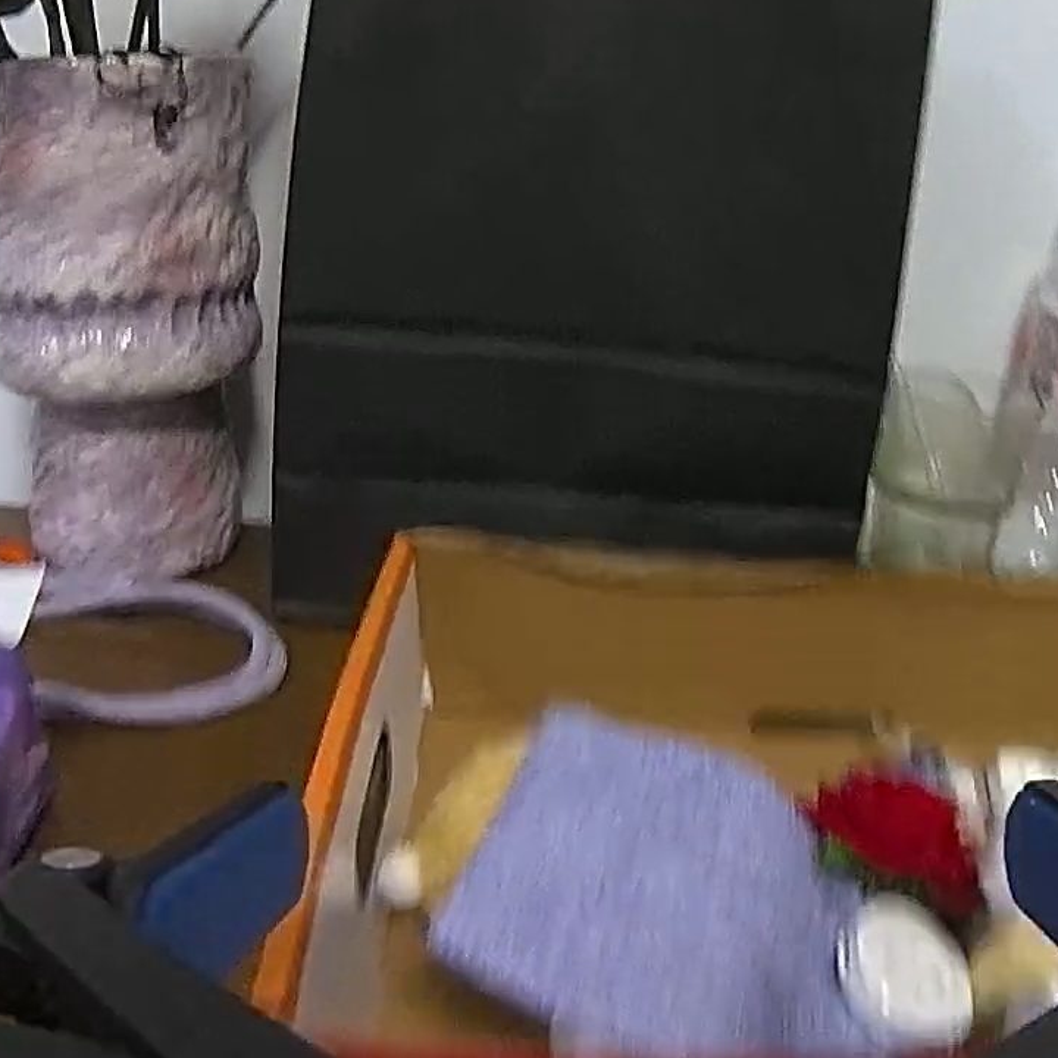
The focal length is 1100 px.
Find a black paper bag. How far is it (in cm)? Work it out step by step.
Pixel: (609, 197)
Edge pixels: (287, 218), (904, 272)
Apparent span = sqrt((904 - 287)^2 + (272 - 218)^2) = 619 px
Actual span: about 25.2 cm
Depth = focal length * actual span / apparent span = 1100 * 25.2 / 619 = 44.8 cm
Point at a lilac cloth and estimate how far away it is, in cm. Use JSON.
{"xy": [653, 888], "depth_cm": 23.6}
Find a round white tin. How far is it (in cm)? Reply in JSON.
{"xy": [902, 964], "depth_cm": 25.9}
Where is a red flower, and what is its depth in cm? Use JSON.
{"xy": [895, 829], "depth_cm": 28.6}
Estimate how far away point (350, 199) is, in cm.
41.6
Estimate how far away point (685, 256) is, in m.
0.437
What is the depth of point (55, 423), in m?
0.448
